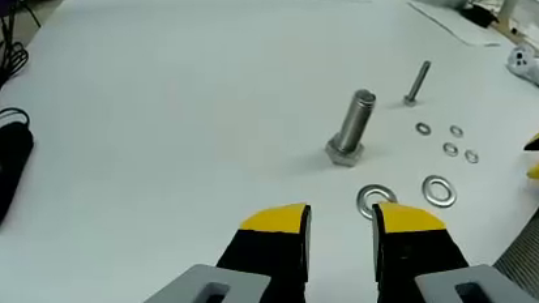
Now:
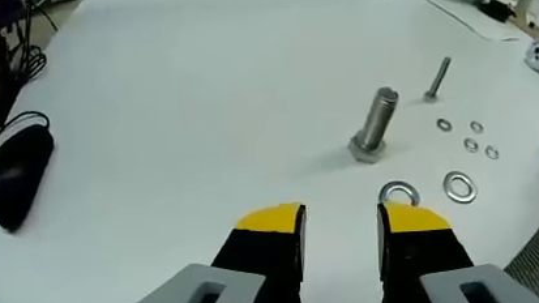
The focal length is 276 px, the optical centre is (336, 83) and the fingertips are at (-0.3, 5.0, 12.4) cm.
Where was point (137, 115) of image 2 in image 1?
[120, 114]
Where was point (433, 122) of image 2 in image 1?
[412, 125]
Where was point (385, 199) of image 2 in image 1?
[363, 202]
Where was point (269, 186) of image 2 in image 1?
[252, 188]
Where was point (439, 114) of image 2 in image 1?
[418, 117]
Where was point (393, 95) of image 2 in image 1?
[370, 98]
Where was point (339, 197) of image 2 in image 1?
[320, 200]
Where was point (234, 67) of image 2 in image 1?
[215, 67]
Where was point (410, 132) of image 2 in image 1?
[388, 135]
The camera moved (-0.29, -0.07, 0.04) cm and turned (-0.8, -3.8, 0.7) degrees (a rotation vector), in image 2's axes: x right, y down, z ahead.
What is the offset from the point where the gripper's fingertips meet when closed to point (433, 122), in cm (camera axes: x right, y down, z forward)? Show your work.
Same point in image 1: (412, 125)
Lens distortion: small
Without the rotation = (412, 125) rotated by (0.8, 3.8, -0.7) degrees = (432, 121)
Parallax in x = 432 - 433 = -1 px, too small to triangulate
Depth by eye ≈ 30.4 cm
Right of the camera ≈ 11.2 cm
Down from the camera ≈ 4.5 cm
Offset = (right, down, depth) - fingertips = (11.2, 4.5, 30.4) - (-0.3, 5.0, 12.4) = (11.5, -0.5, 18.0) cm
Would closing now pinch that exact spot? no
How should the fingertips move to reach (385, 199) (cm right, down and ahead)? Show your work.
Same point in image 1: (363, 202)
Lens distortion: small
Without the rotation = (363, 202) rotated by (0.8, 3.8, -0.7) degrees = (383, 198)
Parallax in x = 383 - 385 = -2 px, too small to triangulate
Depth by eye ≈ 20.9 cm
Right of the camera ≈ 4.0 cm
Down from the camera ≈ 9.5 cm
Offset = (right, down, depth) - fingertips = (4.0, 9.5, 20.9) - (-0.3, 5.0, 12.4) = (4.3, 4.5, 8.5) cm
Would closing now pinch that exact spot? no
